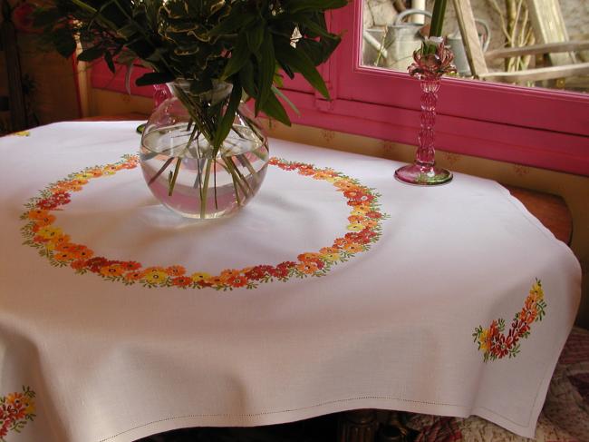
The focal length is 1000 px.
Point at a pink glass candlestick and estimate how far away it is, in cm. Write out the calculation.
Pixel: (428, 119)
Opposite edges: (422, 184), (435, 37)
Span in the image = √((435 - 422)² + (184 - 37)²) = 148 px
Physical span ≈ 24.0 cm
Depth = focal length × physical span / span in the image = 1000 × 24.0 / 148 = 162.2 cm
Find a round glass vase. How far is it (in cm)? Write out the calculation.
Pixel: (197, 159)
Opposite edges: (158, 106), (245, 204)
Span in the image = √((245 - 158)² + (204 - 106)²) = 131 px
Physical span ≈ 18.7 cm
Depth = focal length × physical span / span in the image = 1000 × 18.7 / 131 = 142.7 cm
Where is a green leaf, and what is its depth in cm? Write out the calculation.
Pixel: (265, 70)
Opposite edges: (256, 112), (269, 31)
Span in the image = √((269 - 256)² + (112 - 31)²) = 82 px
Physical span ≈ 10.3 cm
Depth = focal length × physical span / span in the image = 1000 × 10.3 / 82 = 125.6 cm
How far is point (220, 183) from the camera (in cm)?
142.7
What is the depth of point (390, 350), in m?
1.24
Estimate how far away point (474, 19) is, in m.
1.78
